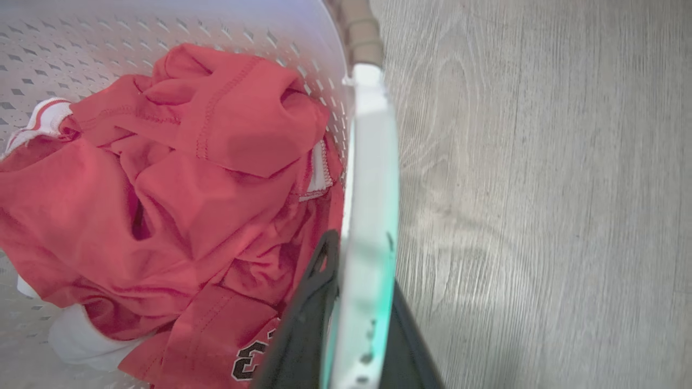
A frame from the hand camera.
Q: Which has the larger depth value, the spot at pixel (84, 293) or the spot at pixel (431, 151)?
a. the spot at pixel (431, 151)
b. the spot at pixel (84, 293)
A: a
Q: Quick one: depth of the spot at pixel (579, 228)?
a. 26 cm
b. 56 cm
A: a
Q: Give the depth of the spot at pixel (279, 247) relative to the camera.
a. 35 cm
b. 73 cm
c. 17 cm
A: c
